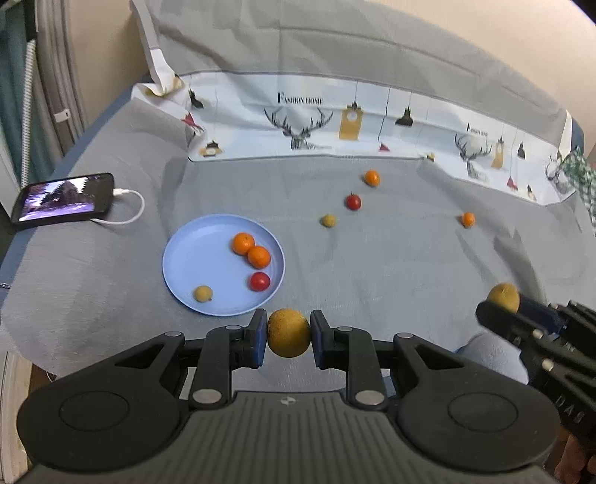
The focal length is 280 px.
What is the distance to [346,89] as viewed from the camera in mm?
642

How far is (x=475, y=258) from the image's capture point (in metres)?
0.549

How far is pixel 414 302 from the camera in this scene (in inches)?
18.16

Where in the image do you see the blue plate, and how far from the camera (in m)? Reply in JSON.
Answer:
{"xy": [194, 246], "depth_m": 0.452}

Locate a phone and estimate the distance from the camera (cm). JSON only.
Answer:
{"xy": [63, 201], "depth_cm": 26.4}

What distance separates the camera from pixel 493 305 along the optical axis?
139 mm

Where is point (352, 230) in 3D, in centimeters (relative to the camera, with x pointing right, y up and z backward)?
(12.3, 3.9, -54.8)

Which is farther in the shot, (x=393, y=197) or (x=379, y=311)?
(x=393, y=197)

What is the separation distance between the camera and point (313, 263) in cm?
48.6

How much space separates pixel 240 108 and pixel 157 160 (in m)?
0.321

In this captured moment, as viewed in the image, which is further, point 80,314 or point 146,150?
point 146,150

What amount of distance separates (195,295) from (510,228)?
0.764m

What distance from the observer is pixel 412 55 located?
22.42 inches

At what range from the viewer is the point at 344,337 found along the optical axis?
0.103 metres

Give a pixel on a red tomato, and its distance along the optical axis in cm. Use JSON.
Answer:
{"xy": [260, 281], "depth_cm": 41.7}

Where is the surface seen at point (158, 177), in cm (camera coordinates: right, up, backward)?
(-22.6, 12.2, -42.2)

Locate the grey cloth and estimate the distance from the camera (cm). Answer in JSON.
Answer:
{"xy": [391, 268], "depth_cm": 50.2}

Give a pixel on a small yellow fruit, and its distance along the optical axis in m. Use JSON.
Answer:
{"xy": [203, 293], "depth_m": 0.389}

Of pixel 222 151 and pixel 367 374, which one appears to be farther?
pixel 222 151

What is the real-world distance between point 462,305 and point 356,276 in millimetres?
234

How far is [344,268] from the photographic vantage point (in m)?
0.489

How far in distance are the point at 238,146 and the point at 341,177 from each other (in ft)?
0.895
